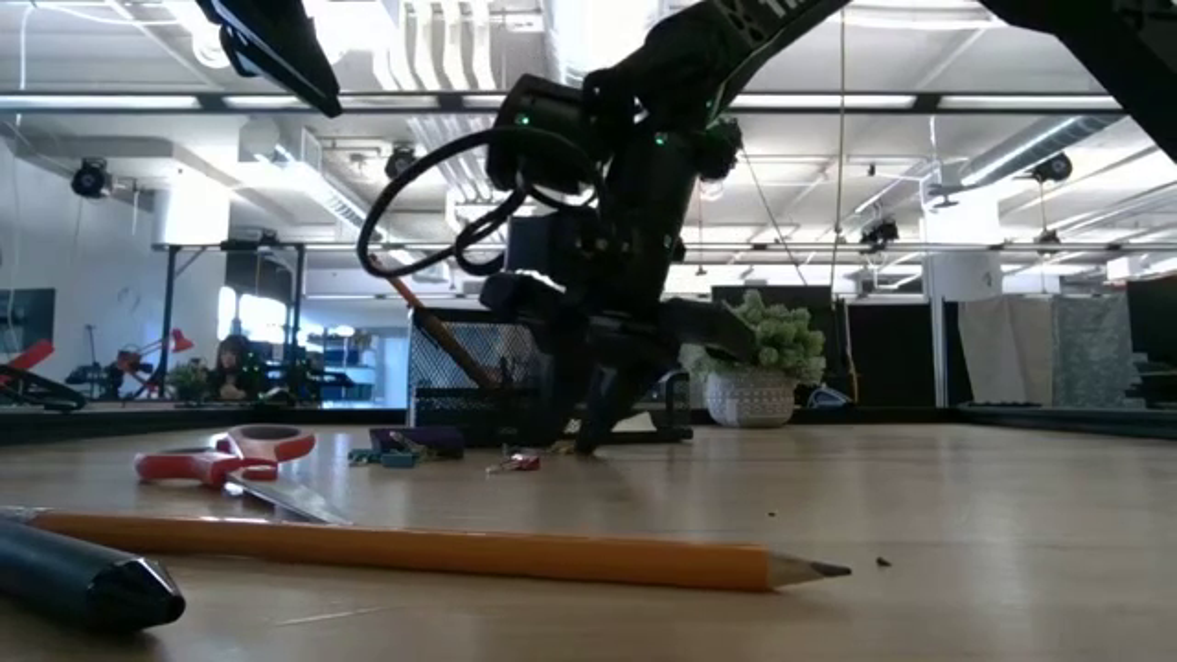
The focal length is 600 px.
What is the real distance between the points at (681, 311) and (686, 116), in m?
0.149
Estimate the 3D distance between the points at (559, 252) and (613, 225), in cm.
3.1
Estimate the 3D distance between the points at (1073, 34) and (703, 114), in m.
0.251
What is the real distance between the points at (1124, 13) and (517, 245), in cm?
40.0
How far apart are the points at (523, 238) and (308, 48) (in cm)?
19.7
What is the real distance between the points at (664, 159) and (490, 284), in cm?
14.1
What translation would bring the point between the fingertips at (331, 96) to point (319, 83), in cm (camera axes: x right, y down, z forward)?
0.1, 0.0, -2.1
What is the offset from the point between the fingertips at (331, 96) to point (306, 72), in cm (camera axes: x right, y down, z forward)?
-0.5, -0.5, -2.5
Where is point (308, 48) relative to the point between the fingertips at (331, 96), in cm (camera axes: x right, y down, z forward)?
-0.3, -1.9, -2.7
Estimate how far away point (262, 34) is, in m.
0.362
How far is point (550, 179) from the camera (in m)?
0.383
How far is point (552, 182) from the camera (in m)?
0.386
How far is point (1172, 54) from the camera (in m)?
0.365
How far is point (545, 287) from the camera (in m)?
0.411
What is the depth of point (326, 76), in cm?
38.3
